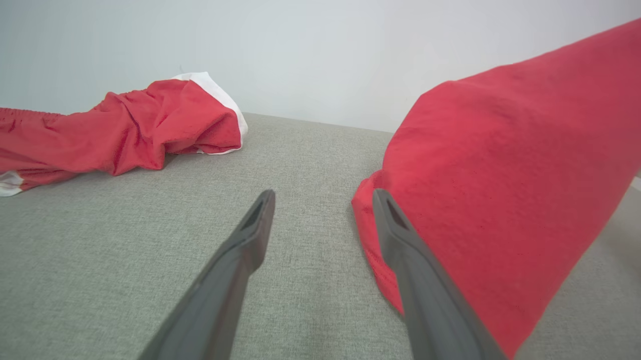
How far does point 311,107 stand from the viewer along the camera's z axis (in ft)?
2.097

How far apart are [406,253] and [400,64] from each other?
0.620 metres

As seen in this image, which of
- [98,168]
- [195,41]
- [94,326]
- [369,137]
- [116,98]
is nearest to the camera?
[94,326]

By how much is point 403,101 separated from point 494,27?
247 millimetres

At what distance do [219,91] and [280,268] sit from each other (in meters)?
0.228

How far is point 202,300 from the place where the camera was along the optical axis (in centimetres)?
6.3

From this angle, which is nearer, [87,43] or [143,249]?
[143,249]

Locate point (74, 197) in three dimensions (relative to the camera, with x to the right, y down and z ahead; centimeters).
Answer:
(-24.5, 0.5, 23.3)

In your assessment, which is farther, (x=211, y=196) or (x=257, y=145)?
(x=257, y=145)

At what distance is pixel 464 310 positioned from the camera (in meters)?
0.059

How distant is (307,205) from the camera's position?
9.98 inches

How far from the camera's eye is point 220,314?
6.2 cm

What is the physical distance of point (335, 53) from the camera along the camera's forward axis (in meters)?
0.568

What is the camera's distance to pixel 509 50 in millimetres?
556

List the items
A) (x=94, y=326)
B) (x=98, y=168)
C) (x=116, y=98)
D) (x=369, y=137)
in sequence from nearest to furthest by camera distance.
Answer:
(x=94, y=326), (x=98, y=168), (x=116, y=98), (x=369, y=137)

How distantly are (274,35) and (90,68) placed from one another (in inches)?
19.09

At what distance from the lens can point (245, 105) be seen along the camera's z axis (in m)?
0.638

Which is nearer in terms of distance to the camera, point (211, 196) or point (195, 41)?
point (211, 196)

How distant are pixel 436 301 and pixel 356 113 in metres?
0.631

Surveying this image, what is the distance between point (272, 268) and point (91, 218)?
175 mm

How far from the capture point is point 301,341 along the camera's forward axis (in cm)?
16.4

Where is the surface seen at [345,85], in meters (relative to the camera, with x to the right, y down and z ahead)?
(0.062, -0.268, 0.607)

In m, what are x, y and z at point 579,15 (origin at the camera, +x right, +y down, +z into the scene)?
(0.589, -0.404, 0.509)
